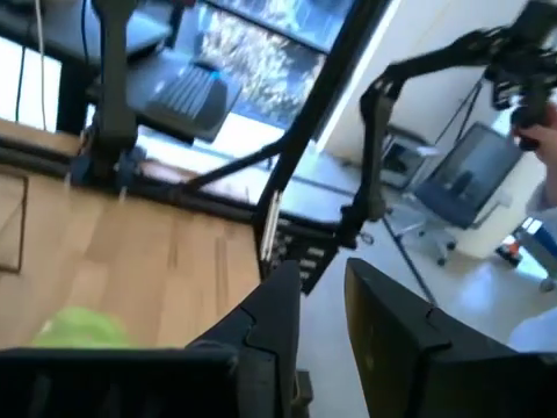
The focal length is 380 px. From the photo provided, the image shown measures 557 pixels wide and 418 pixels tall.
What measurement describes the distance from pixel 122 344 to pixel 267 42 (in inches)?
122.20

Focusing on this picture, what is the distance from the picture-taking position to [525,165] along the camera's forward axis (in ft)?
11.211

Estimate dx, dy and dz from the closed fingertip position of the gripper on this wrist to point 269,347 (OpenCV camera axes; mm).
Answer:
(-12, 2, -49)

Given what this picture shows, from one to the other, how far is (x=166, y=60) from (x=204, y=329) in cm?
102.6

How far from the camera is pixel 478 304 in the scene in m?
3.265

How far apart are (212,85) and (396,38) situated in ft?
8.121

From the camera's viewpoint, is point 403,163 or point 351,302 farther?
point 403,163

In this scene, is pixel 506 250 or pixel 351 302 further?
pixel 506 250

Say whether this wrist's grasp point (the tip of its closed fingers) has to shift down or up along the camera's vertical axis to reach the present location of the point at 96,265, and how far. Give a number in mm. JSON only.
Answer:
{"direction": "down", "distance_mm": 76}

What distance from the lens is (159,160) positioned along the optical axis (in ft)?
3.049

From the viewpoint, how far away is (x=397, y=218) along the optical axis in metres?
3.978

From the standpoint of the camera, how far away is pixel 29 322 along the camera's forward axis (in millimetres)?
514

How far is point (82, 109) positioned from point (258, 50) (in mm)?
2507

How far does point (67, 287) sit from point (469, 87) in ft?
12.583

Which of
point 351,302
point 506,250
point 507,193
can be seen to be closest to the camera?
point 351,302

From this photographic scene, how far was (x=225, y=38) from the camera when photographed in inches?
124.98

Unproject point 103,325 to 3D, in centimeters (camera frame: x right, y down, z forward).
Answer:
(-25.1, 16.7, 53.5)

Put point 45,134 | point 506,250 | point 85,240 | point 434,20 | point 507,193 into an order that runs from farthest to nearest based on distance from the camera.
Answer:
point 506,250
point 507,193
point 434,20
point 45,134
point 85,240

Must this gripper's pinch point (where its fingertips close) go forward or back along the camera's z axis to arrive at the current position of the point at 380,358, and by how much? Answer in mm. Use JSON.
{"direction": "back", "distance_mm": 40}

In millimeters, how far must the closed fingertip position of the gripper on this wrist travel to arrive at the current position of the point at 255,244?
778

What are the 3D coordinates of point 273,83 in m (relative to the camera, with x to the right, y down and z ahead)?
(-0.048, -1.125, 3.369)

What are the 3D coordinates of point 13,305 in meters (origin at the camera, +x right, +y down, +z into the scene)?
(-0.372, 0.136, 0.521)

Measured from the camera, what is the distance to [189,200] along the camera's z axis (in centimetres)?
86.9

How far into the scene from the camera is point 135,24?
4.242 ft

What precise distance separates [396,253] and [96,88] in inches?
117.93

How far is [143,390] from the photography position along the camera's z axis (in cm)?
3.5

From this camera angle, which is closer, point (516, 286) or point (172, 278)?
point (172, 278)
